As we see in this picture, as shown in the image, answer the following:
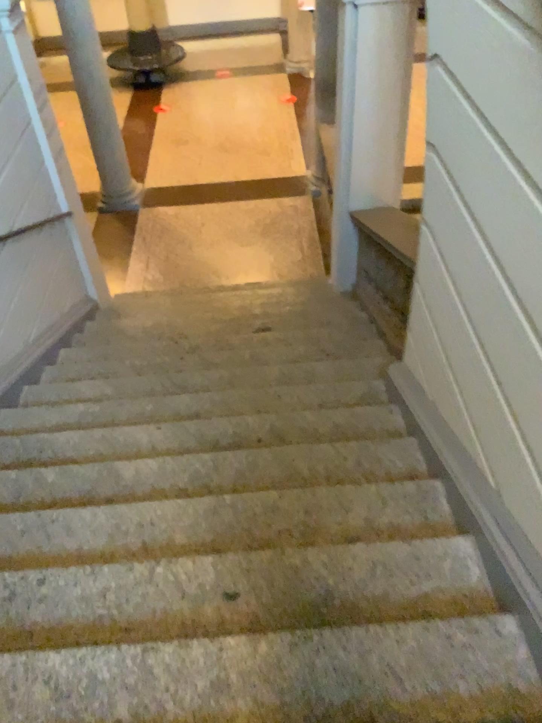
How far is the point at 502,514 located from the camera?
1.91 m

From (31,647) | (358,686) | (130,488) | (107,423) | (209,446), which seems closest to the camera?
(358,686)

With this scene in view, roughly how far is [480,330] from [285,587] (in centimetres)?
106

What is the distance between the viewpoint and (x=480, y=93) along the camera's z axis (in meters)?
1.89

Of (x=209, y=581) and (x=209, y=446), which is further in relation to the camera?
(x=209, y=446)

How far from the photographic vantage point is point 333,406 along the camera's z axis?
3266 mm

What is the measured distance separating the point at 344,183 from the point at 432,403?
2563 mm

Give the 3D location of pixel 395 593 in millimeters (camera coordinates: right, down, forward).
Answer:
(396, 754, 1911)

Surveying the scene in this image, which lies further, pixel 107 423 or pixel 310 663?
pixel 107 423

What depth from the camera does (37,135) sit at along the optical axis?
4074 mm

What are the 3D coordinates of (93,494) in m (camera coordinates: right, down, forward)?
(-0.75, 0.60, 2.59)

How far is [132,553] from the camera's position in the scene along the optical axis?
218 cm

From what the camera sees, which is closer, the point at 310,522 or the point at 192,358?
the point at 310,522

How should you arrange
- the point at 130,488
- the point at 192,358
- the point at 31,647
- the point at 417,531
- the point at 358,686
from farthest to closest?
1. the point at 192,358
2. the point at 130,488
3. the point at 417,531
4. the point at 31,647
5. the point at 358,686

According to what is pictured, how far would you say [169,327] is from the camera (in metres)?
4.84

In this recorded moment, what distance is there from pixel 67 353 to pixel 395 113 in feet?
9.70

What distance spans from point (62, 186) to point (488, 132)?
11.6 ft

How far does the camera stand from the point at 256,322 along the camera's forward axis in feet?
15.9

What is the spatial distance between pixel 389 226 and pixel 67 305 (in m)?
2.45

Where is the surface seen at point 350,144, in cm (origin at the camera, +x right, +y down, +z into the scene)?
(60, -157, 452)

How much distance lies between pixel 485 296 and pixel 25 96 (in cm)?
340

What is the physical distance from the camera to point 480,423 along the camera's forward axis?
6.86ft

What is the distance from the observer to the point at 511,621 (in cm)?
170
